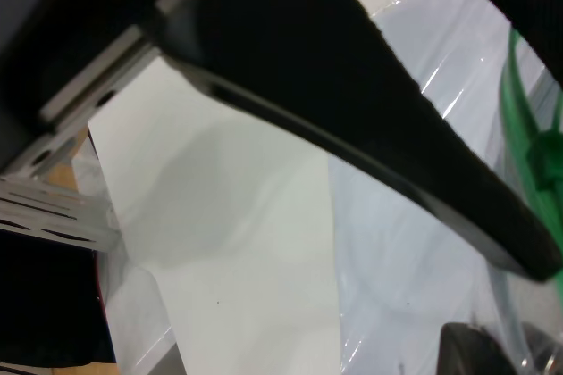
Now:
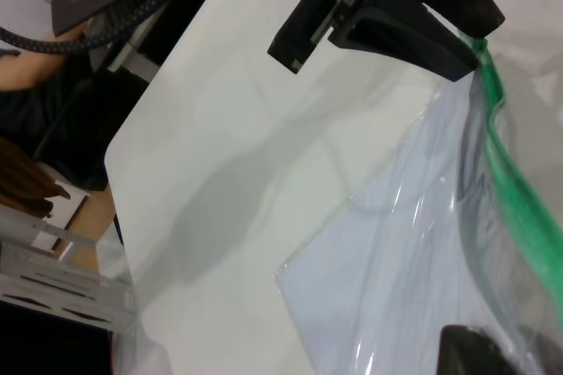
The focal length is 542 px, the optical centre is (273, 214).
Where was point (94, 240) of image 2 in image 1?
[70, 156]
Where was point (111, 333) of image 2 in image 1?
[95, 253]
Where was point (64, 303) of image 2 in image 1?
[44, 223]
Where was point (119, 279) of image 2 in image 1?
[99, 197]
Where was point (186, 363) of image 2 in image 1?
[177, 291]
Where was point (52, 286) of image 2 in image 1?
[29, 206]
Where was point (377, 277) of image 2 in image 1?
[390, 198]
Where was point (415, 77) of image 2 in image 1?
out of view
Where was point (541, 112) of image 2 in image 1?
out of view
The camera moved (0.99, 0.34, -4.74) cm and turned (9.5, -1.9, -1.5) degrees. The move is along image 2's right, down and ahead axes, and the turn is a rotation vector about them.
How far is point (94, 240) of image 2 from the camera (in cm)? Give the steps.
In image 1: (70, 156)
Lens distortion: small
With the camera's turn undone = (70, 156) rotated by (-9.5, 1.9, 1.5) degrees = (92, 241)
Disparity in x = 92 − 94 = -2 px, too small to triangulate
Depth by eye ≈ 171.1 cm
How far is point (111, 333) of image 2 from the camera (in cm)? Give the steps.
In image 1: (95, 253)
Lens distortion: small
With the camera's turn undone = (95, 253) rotated by (-9.5, 1.9, 1.5) degrees = (108, 340)
Disparity in y = 340 − 333 = 7 px, too small to triangulate
Depth by eye ≈ 129.6 cm
